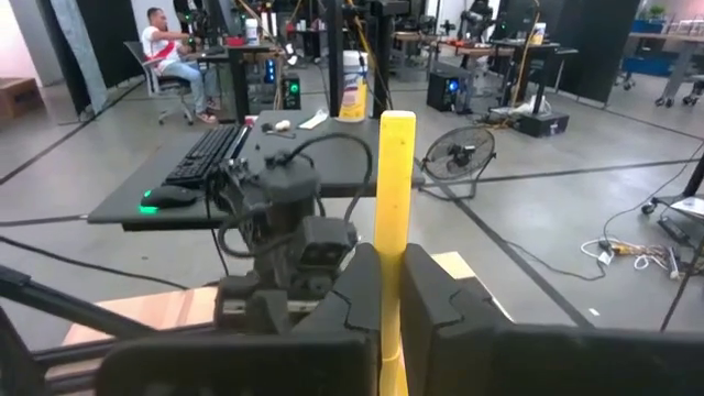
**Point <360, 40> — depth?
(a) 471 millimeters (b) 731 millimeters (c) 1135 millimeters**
c

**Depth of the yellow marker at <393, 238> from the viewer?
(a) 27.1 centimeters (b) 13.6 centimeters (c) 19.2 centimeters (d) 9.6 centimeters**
d

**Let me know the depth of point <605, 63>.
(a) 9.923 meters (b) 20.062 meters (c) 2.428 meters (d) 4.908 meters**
d

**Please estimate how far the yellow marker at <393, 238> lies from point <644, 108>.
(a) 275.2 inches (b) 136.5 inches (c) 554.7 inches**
a

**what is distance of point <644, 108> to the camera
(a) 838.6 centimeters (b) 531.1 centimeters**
b

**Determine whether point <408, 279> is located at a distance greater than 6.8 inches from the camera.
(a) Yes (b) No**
b

